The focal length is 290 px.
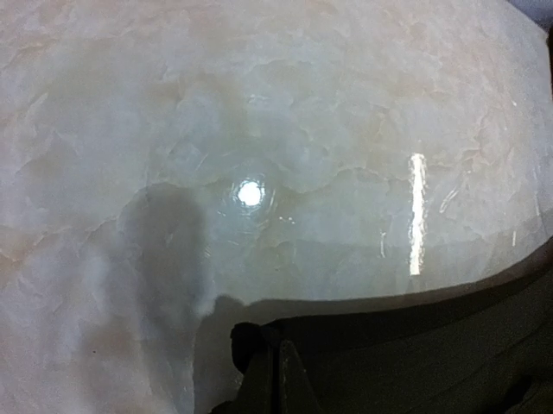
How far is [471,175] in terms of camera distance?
18.2cm

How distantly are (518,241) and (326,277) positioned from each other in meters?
0.189

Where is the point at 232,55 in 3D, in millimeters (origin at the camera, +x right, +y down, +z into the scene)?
(-23, -82, 149)

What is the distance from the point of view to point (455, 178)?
17.8cm

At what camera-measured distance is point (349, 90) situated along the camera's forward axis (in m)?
0.163

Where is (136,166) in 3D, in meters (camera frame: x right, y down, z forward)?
(-0.069, -0.018, 0.137)

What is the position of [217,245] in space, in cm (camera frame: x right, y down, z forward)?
(-2.8, 2.1, 14.4)

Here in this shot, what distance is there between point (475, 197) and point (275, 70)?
0.545 ft

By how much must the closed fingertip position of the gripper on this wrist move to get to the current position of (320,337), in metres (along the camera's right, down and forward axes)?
(0.025, 0.022, 0.058)

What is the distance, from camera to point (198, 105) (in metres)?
0.144

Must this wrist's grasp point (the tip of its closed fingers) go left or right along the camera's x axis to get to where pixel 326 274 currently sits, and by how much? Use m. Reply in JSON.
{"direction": "right", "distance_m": 0.028}

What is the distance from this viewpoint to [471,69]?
0.625ft

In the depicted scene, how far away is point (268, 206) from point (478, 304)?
0.582 ft

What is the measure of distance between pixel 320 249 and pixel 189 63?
0.408 feet

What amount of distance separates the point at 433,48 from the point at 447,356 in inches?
9.06

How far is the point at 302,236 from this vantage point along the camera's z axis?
0.153m

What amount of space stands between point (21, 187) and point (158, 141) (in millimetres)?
87

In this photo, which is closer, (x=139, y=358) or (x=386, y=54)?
(x=139, y=358)

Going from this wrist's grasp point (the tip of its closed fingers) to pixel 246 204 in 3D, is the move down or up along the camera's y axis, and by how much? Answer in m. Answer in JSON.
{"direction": "up", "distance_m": 0.051}

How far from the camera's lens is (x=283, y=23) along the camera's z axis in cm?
15.6

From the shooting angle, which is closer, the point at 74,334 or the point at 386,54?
the point at 74,334

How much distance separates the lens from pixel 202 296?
0.141 m

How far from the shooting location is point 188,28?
0.144 meters

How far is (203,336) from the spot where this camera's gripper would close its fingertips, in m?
0.063

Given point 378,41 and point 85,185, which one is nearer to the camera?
point 85,185
